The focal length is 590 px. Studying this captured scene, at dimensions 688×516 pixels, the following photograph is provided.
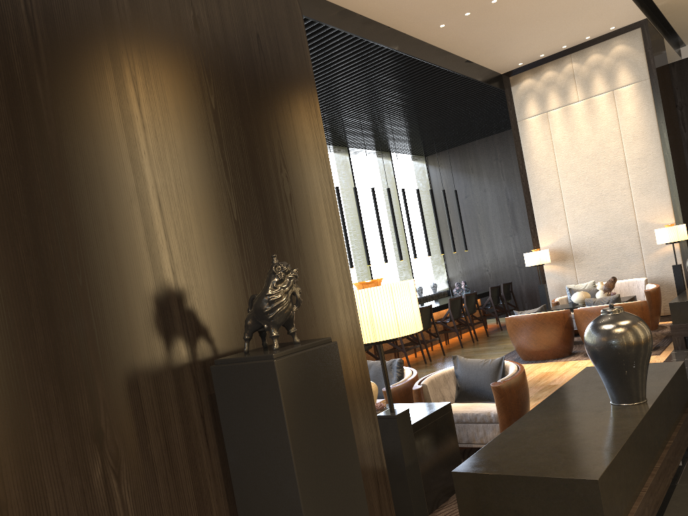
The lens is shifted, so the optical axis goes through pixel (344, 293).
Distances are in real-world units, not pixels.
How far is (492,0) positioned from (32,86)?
648 cm

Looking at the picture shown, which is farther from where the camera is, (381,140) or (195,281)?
(381,140)

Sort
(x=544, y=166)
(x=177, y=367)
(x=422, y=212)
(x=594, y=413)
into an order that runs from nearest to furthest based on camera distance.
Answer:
1. (x=177, y=367)
2. (x=594, y=413)
3. (x=544, y=166)
4. (x=422, y=212)

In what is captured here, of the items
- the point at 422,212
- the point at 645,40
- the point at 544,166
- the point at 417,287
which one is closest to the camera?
the point at 645,40

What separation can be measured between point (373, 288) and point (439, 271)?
11603mm

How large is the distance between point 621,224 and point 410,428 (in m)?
7.43

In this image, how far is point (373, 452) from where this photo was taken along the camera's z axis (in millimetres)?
2111

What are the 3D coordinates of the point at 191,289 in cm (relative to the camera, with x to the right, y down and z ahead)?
(-41, -1, 159)

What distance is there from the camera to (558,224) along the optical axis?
9213mm

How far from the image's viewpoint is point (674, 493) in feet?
9.87

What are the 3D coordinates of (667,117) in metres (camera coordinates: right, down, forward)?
(4.54, -2.46, 8.34)

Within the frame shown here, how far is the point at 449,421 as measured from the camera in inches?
142

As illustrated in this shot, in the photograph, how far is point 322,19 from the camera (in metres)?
5.85

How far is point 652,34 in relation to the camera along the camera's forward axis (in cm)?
828

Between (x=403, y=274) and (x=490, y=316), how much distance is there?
2.34 m

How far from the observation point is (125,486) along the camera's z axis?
1372 mm

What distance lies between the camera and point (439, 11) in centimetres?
671

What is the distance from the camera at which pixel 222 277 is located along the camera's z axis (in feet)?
5.52

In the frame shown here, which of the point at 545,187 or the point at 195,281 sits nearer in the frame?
the point at 195,281

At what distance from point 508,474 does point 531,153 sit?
7977 mm

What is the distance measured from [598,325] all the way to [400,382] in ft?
5.94

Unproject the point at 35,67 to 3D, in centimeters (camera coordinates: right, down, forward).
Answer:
(-70, -51, 134)

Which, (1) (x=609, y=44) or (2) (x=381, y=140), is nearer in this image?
(1) (x=609, y=44)
